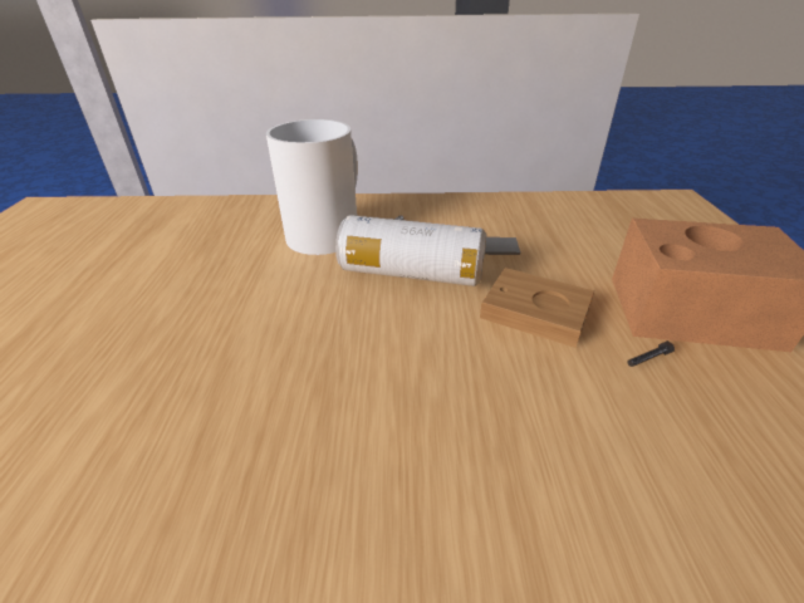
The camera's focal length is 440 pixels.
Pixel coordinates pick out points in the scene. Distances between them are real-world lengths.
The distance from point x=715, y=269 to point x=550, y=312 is 11.6 centimeters.
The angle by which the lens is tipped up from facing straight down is 53 deg.
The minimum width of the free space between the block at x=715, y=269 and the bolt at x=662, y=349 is 1.0 centimeters.
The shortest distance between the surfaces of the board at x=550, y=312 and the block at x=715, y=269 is 2.7 centimeters.
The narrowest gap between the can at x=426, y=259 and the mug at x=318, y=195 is 1.6 centimeters.
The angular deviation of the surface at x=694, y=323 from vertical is 0 deg.
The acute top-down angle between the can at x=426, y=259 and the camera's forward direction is 76 deg.
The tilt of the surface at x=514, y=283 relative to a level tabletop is 0 deg.
